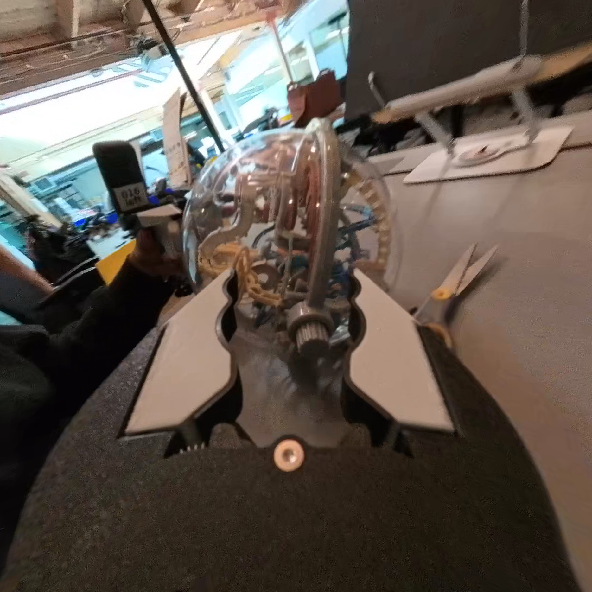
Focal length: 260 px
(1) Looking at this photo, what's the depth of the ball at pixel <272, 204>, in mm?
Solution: Estimated at 166 mm.
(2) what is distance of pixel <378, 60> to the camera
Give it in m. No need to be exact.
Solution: Approximately 0.46 m.
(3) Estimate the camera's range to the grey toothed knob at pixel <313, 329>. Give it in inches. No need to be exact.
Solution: It's about 6 in away.
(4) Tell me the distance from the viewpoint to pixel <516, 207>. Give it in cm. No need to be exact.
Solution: Around 33 cm.
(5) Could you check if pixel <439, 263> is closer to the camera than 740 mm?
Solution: yes
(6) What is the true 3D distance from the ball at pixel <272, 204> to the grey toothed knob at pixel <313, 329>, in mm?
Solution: They're about 86 mm apart.
